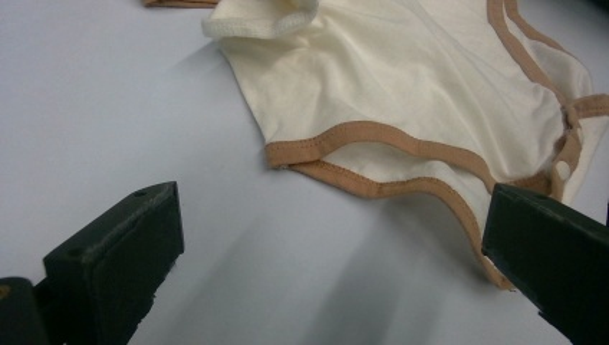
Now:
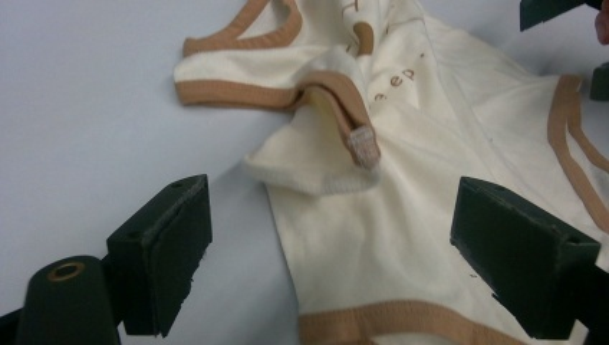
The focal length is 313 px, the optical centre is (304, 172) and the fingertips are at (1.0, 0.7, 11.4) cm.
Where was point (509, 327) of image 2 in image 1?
[450, 141]
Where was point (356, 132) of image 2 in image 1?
out of view
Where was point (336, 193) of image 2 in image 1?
[288, 44]
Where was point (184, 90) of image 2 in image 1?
out of view
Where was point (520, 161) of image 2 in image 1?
[463, 39]
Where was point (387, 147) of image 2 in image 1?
[334, 16]
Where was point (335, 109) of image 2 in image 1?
out of view
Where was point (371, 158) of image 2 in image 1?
[314, 4]
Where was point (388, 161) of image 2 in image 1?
[337, 30]
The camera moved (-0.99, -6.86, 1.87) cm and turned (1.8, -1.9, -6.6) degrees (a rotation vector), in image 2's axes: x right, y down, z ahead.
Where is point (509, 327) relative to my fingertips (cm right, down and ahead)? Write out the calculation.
Match in image 1: (450, 141)
Lens distortion: small
Corrected for the turn = (450, 141) rotated by (-1.8, 1.9, 6.6) degrees = (465, 168)
Parallax in y = 168 - 327 = -159 px
Pixels from centre = 168 - 172 = -4 px
Depth = (focal length * move down - pixels from centre * move ahead) / parallax = (313 * (-6.86) - (-4) * 1.87) / (-159) = (-2147.18 - (-7.48)) / (-159) = -2139.7 / (-159) = 13.5 cm
Right of the camera = (x - centre x) * depth / focal length = (509 - 304) * 13.5 / 313 = 8.8 cm
Down from the camera = (y - centre y) * depth / focal length = (327 - 172) * 13.5 / 313 = 6.7 cm
Offset = (right, down, depth) - fingertips = (8.8, 6.7, 13.5) - (1.0, 0.7, 11.4) = (7.8, 6.0, 2.1) cm
Between the fingers? no
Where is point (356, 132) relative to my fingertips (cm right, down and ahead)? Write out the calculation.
Match in image 1: out of view, so can't triangulate
Depth ≈ 13.4 cm
Right of the camera = (x - centre x) * depth / focal length = (356 - 304) * 13.4 / 313 = 2.2 cm
Down from the camera = (y - centre y) * depth / focal length = (132 - 172) * 13.4 / 313 = -1.7 cm
Offset = (right, down, depth) - fingertips = (2.2, -1.7, 13.4) - (1.0, 0.7, 11.4) = (1.2, -2.4, 2.0) cm
Between the fingers? no
